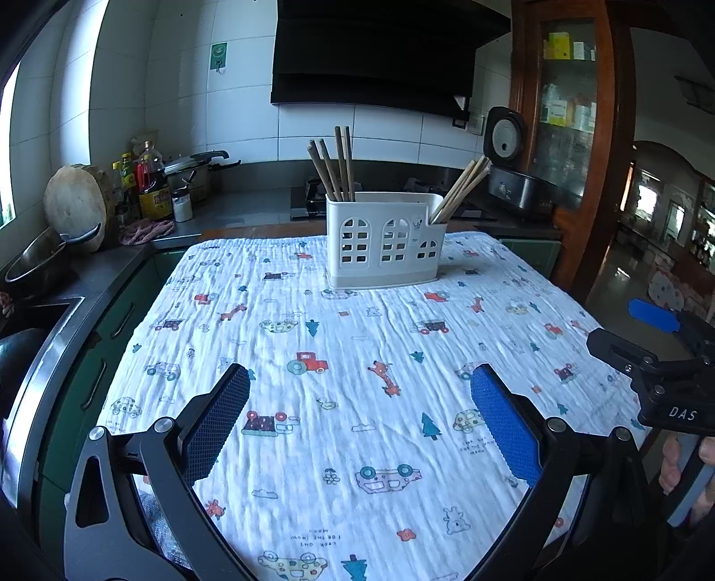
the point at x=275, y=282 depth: 45.2 cm
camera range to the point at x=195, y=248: 54.8 cm
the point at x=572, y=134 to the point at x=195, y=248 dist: 154.6 cm
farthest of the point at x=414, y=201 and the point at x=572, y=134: The point at x=572, y=134
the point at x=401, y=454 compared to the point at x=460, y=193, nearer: The point at x=401, y=454
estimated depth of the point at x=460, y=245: 64.3 cm
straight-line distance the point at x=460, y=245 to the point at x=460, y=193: 28.2 cm
